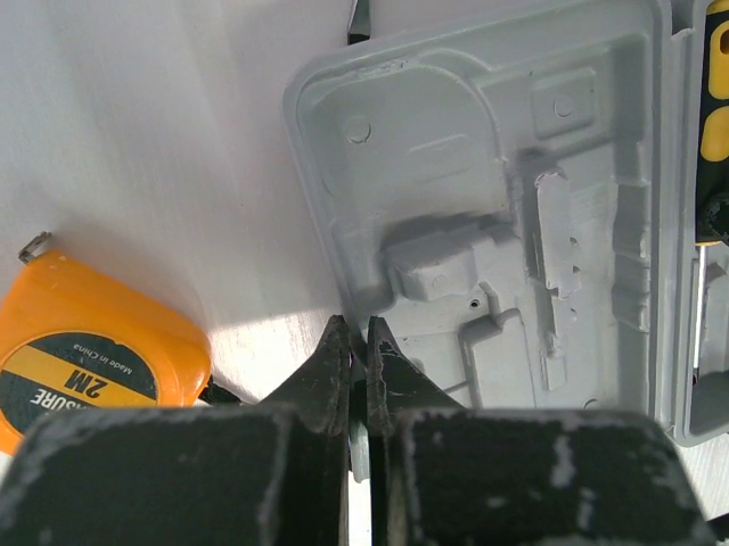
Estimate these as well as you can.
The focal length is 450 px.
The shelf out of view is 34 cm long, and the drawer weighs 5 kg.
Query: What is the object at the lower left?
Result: It is an orange tape measure.
Query: Judging from the image, how far is the surface at (99,146) from the orange tape measure seen at (91,353)? Measure in millimetres. No need to be exact. Answer in JSON.
Result: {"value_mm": 59}
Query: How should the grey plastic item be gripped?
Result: Grip it gently by its raised rim and keep it level so nothing falls out.
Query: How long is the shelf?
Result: The shelf is 34 cm long.
Query: What is the direct line distance between the surface at (295,319) and the surface at (283,296)? Measure in millimetres. No need to be exact. Answer in JSON.
Result: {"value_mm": 10}
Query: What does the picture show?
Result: A black gripper is above a pale surface with an orange tape measure on the left and a grey moulded plastic case on the right.
